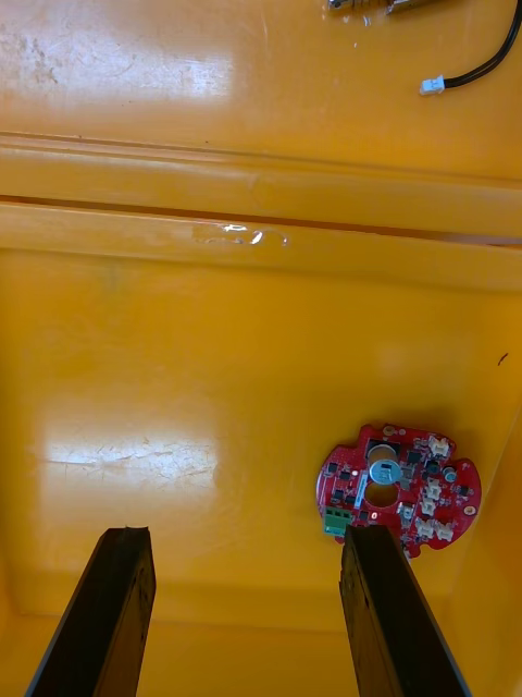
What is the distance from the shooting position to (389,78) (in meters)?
0.177

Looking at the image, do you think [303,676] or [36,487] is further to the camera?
[303,676]

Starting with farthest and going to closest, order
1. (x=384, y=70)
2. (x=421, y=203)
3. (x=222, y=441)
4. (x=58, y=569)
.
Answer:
(x=58, y=569) > (x=222, y=441) > (x=384, y=70) > (x=421, y=203)

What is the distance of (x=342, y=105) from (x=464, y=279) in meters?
0.094

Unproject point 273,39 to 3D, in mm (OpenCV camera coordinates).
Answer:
(9, -122, 173)

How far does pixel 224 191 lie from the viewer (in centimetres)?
13.2

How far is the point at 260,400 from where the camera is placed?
0.232 meters

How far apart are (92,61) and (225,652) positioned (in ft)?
1.151

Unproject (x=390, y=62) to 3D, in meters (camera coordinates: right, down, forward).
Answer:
(0.058, -0.114, 0.175)

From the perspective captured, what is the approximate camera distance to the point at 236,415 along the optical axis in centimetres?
23.6

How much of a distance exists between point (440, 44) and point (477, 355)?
0.473 ft

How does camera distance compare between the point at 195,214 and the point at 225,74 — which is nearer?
the point at 195,214

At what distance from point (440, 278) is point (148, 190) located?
100 millimetres

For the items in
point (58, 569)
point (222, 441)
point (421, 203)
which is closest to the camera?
point (421, 203)

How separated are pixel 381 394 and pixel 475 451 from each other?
0.070 m

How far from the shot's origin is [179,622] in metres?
0.295

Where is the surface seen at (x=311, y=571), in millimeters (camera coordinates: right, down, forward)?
(40, 153, 278)

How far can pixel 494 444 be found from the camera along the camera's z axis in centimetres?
24.2

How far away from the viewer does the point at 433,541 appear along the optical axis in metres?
0.249

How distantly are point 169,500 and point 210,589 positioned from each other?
79mm

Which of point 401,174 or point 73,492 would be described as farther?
point 73,492

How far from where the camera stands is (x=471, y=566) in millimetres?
268

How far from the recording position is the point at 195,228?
13.6cm
